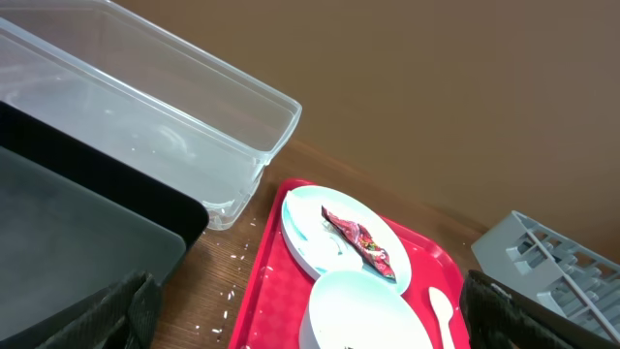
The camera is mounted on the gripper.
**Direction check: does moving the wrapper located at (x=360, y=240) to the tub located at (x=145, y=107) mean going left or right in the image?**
left

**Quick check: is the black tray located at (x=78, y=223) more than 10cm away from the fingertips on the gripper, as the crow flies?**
Yes

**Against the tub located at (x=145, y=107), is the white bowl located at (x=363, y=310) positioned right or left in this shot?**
right

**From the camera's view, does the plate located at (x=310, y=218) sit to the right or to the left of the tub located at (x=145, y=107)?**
right

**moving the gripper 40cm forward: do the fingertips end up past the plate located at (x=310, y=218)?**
Yes

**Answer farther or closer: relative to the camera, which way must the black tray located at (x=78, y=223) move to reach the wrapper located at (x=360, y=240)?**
farther

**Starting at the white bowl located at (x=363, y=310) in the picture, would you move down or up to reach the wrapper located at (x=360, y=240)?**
up

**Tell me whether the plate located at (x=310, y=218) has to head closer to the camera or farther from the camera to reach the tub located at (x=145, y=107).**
closer

